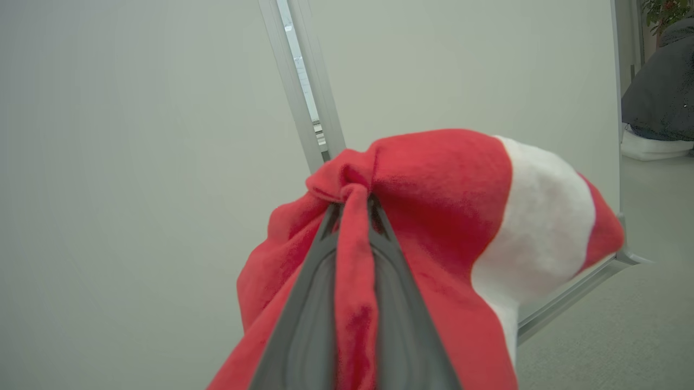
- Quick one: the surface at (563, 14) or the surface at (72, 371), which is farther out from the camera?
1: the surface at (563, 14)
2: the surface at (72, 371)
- 1
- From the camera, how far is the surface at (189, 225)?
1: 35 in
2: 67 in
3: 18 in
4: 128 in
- 3
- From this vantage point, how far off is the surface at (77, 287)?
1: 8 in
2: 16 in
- 2
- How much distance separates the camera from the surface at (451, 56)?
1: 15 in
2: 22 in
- 2
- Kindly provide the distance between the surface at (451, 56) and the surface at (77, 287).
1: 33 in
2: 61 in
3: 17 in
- 1
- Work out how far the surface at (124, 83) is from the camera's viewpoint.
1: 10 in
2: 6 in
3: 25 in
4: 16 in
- 4
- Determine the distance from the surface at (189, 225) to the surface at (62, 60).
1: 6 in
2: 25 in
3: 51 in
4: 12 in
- 4
